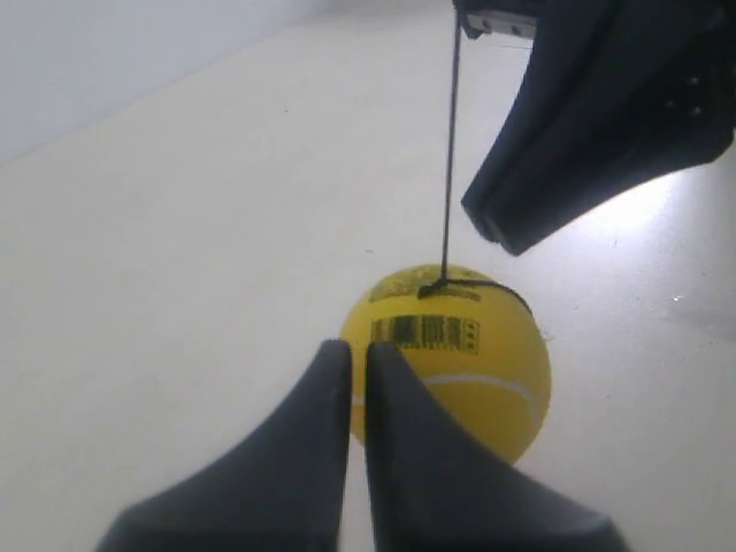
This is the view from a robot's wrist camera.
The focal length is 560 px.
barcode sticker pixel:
<427, 331>
